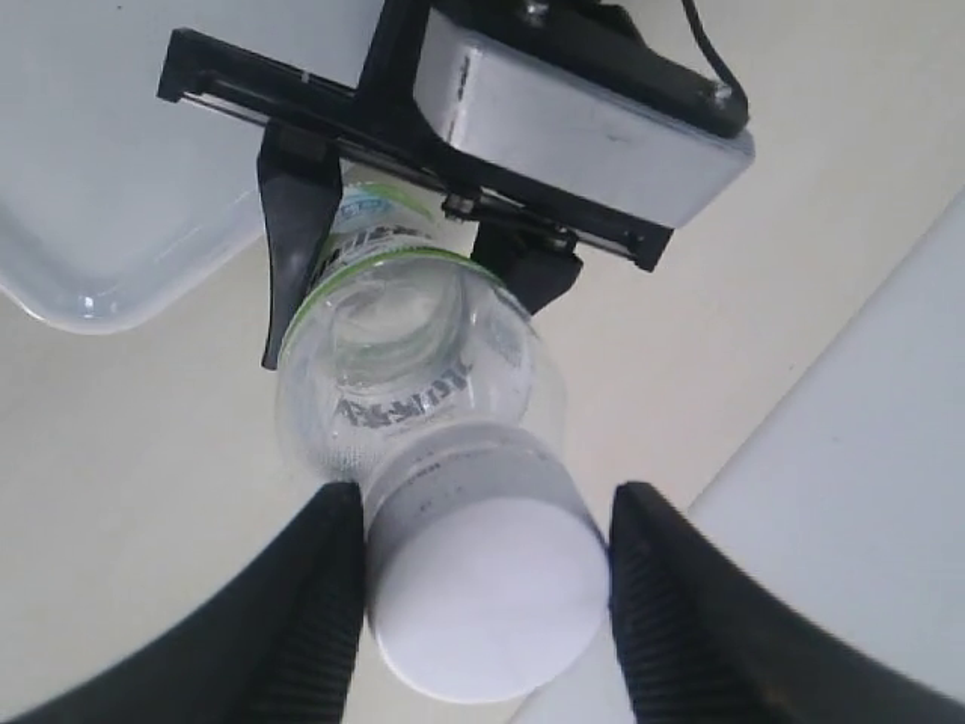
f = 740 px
Identify whether the white tray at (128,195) is left or right of the gripper in the image.
a. left b. right
a
From what the wrist cam shows, up or down to be dead-on the white tray?
a. up b. down
a
How far is the white tray from where the picture was taken?
a. 54.7 cm b. 29.0 cm
b
